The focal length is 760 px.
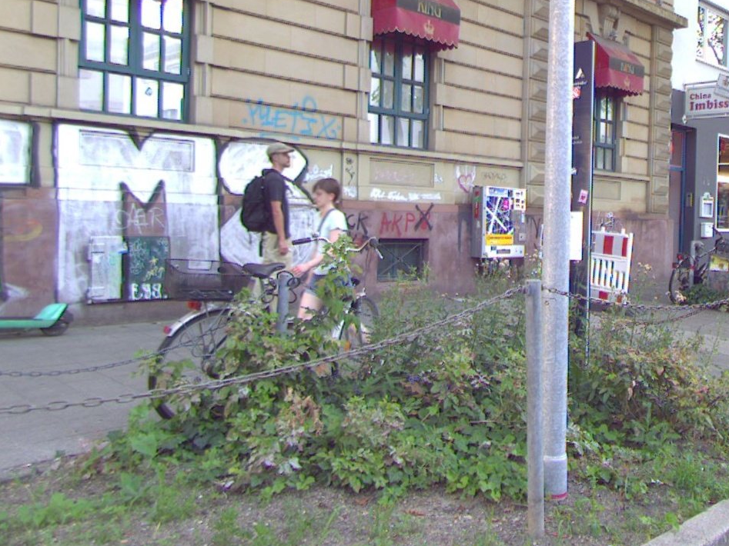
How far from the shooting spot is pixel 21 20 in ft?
24.8

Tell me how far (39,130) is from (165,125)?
3.86 feet

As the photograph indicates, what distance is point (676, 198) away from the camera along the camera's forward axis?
51.9ft

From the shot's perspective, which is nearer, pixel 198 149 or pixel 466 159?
pixel 198 149

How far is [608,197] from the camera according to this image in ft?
44.3

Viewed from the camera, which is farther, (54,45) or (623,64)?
(623,64)

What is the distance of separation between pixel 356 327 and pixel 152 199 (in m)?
3.87

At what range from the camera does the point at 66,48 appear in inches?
308

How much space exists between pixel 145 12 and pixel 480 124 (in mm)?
5005

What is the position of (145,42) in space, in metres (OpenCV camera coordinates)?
(-2.22, -2.32, 8.32)

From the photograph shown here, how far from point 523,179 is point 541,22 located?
8.56m

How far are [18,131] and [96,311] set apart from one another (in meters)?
1.77

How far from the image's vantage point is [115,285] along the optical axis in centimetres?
819

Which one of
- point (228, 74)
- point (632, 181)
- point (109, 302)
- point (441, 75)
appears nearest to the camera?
point (109, 302)

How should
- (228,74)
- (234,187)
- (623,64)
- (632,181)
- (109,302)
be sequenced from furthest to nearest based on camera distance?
(632,181) > (623,64) > (228,74) > (109,302) > (234,187)

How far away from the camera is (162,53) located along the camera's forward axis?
8.53 meters

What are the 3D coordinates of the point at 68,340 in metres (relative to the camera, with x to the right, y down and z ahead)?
(-2.48, 0.53, 7.18)

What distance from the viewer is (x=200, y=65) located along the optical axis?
860 centimetres

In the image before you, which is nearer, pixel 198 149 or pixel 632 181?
pixel 198 149

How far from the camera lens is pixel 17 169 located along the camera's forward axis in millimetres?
7674

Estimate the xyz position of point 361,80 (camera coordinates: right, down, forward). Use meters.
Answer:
(-0.02, -2.40, 9.88)

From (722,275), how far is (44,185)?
336 inches

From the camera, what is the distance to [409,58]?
10529 mm
